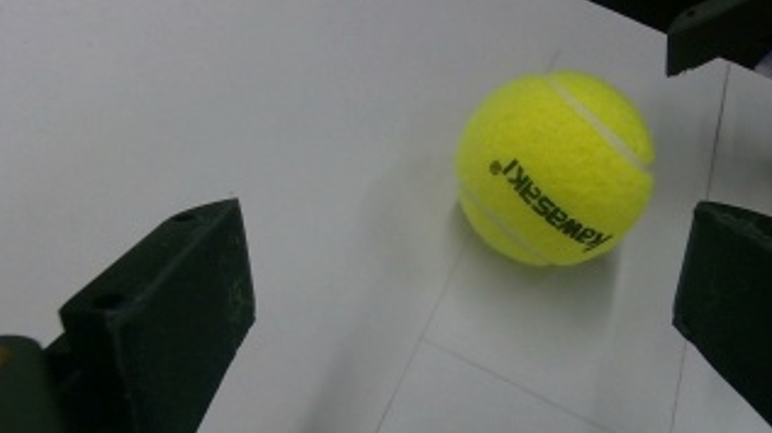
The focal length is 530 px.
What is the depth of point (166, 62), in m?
0.22
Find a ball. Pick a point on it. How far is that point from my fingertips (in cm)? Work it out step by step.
Where the fingertips would meet: pixel (453, 252), depth ≈ 10.8 cm
Ball: pixel (554, 166), depth ≈ 15.5 cm
Forward = object depth - fingertip depth = 15.5 - 10.8 = 4.7 cm
Right of the fingertips ≈ 3.2 cm
Down from the fingertips ≈ -2.7 cm
Straight-line distance = sqrt(forward^2 + right^2 + down^2) = sqrt(4.7^2 + 3.2^2 + (-2.7)^2) = 6.3 cm
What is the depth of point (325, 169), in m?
0.21
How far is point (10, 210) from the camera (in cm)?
16.8
